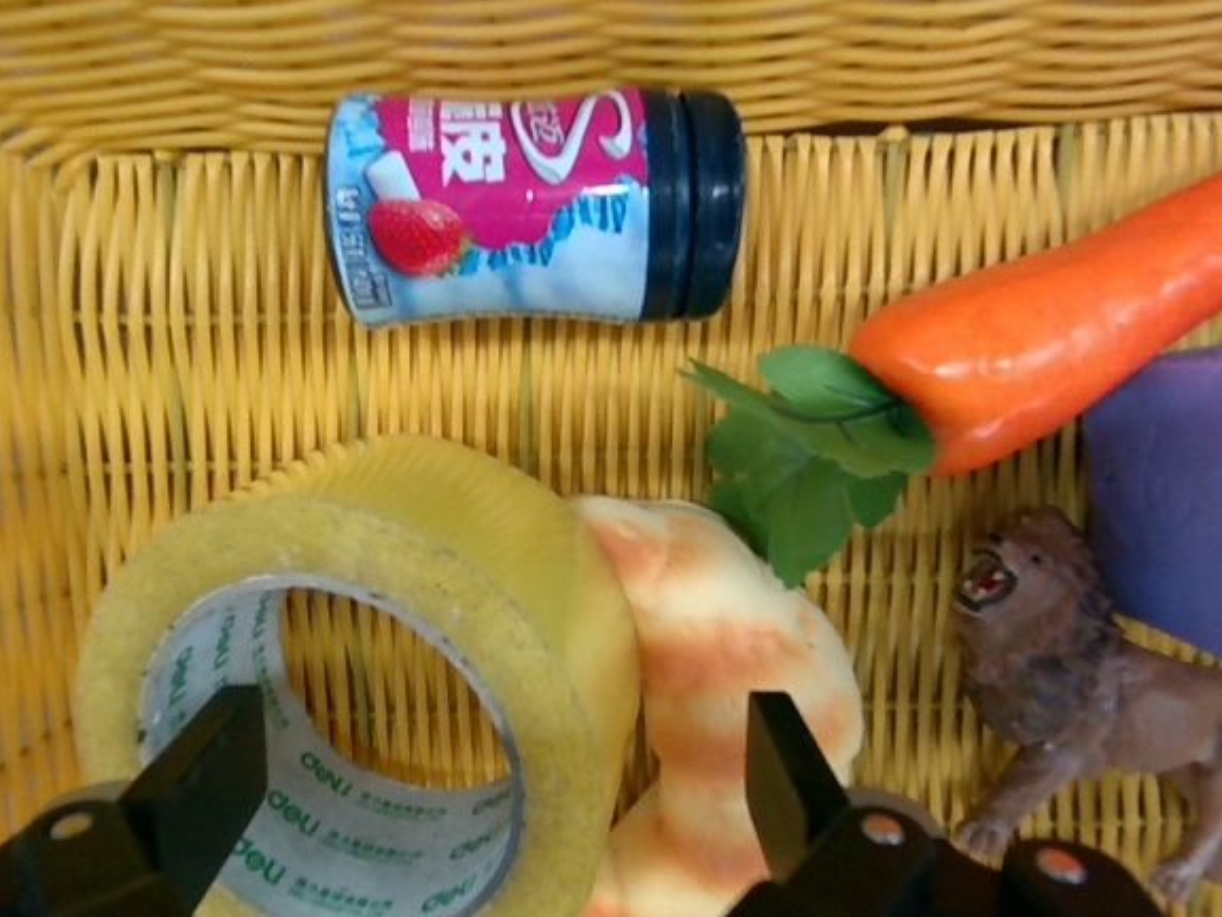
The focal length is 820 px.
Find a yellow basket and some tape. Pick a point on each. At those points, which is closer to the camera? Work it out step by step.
Yellow basket: pixel (966, 83), depth ≈ 18.2 cm
Tape: pixel (423, 529), depth ≈ 14.7 cm
Depths: 14.7 < 18.2
Answer: tape
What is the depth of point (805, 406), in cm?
18.1
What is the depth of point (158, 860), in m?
0.11
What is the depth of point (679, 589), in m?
0.18
